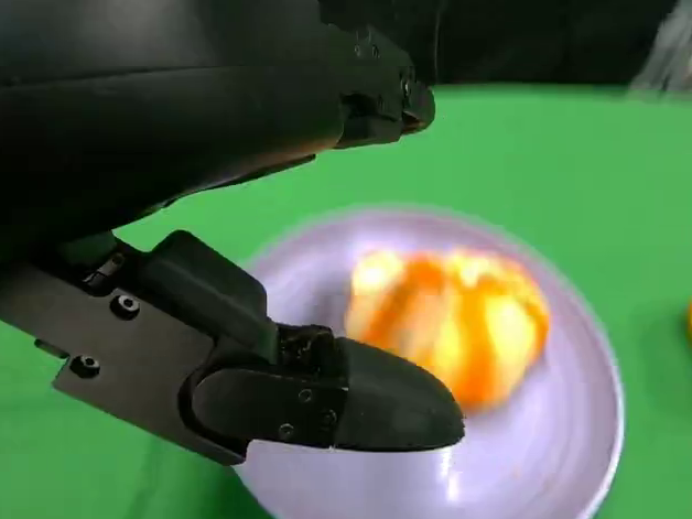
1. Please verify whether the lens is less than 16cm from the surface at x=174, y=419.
yes
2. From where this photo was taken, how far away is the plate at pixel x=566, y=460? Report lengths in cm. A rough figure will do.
roughly 19cm
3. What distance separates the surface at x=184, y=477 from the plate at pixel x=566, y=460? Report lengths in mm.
roughly 171mm
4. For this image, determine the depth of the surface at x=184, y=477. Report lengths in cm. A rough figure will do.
roughly 19cm
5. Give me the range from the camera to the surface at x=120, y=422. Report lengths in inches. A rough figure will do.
roughly 8in
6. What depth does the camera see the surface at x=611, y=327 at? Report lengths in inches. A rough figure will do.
roughly 10in
